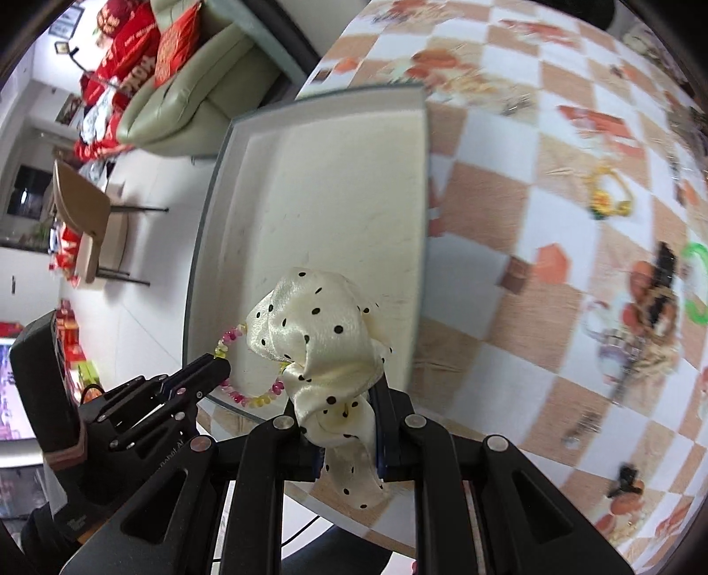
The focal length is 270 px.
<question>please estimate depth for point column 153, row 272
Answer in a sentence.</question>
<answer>The depth of point column 153, row 272 is 126.3 cm.</answer>
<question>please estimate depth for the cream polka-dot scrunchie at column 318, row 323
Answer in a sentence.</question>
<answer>The depth of the cream polka-dot scrunchie at column 318, row 323 is 8.2 cm.</answer>
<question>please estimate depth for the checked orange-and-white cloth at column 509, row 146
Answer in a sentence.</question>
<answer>The depth of the checked orange-and-white cloth at column 509, row 146 is 17.0 cm.</answer>
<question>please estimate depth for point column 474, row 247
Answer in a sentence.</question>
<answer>The depth of point column 474, row 247 is 18.1 cm.</answer>
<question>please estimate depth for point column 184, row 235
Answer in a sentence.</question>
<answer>The depth of point column 184, row 235 is 115.9 cm.</answer>
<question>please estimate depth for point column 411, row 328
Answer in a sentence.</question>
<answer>The depth of point column 411, row 328 is 19.4 cm.</answer>
